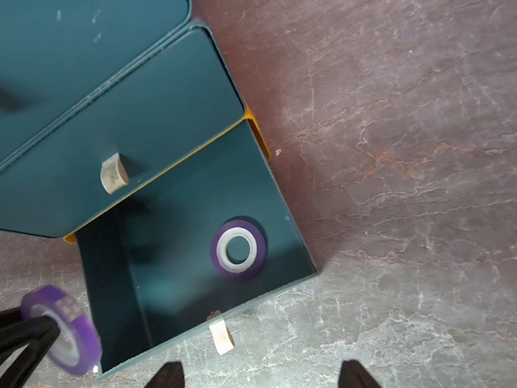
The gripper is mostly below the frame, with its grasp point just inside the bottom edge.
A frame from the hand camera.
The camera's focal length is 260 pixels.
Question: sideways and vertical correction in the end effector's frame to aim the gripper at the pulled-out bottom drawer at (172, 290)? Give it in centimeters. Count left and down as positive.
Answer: (8.9, 8.5)

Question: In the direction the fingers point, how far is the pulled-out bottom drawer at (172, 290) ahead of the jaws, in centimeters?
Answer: 15.0

